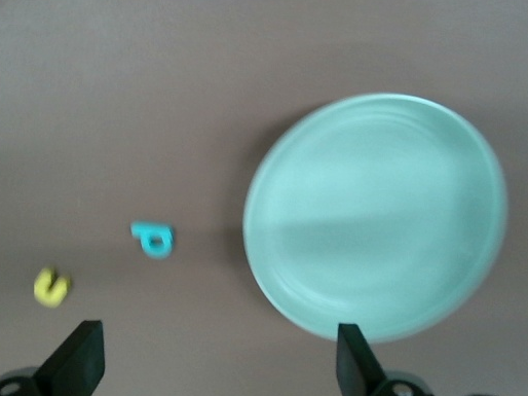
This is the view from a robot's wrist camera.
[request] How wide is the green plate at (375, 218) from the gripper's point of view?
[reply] 201 millimeters
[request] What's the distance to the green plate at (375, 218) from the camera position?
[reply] 322 millimeters
